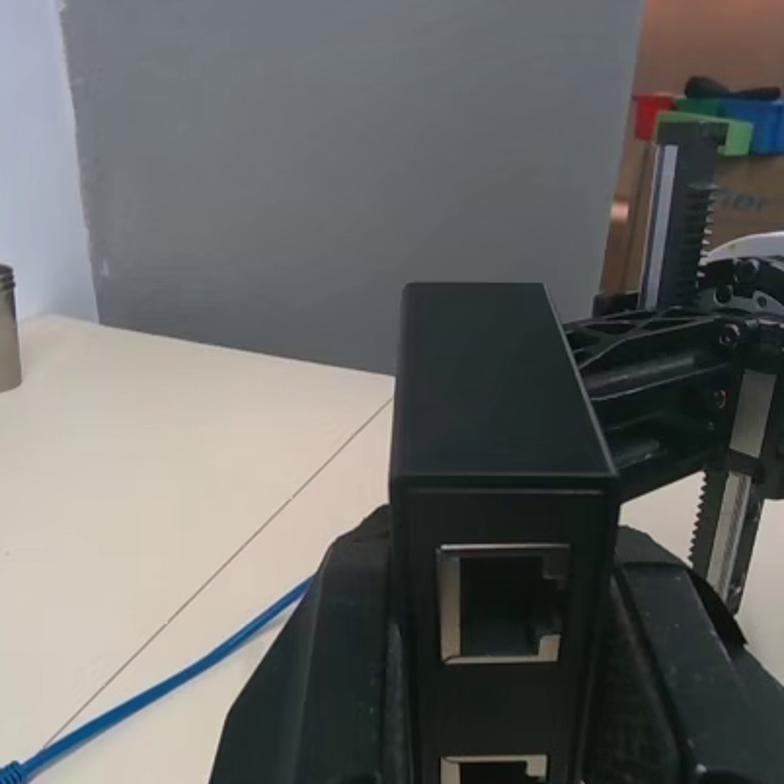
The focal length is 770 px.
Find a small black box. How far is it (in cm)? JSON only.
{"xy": [502, 467], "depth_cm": 6.9}
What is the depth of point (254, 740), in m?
0.062
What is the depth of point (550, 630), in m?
0.075
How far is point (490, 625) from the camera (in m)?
0.076
